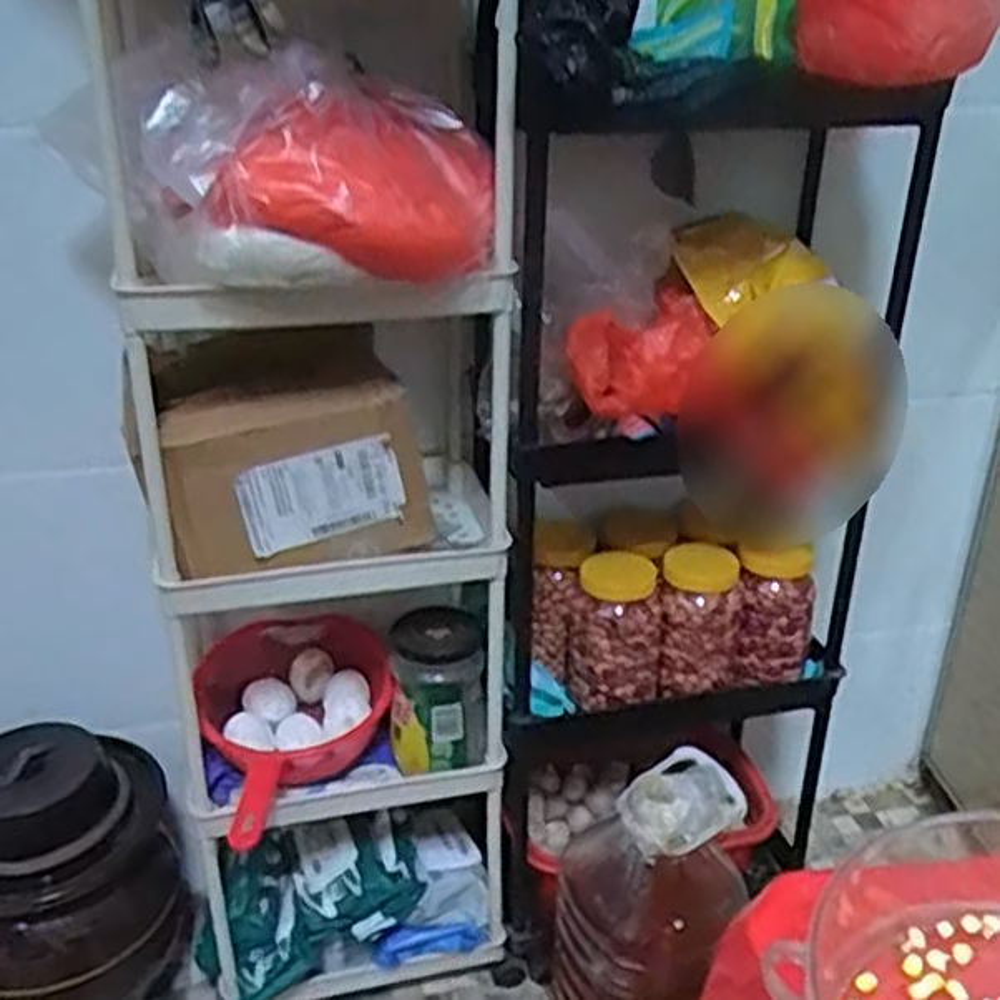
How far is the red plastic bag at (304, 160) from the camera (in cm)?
72.5
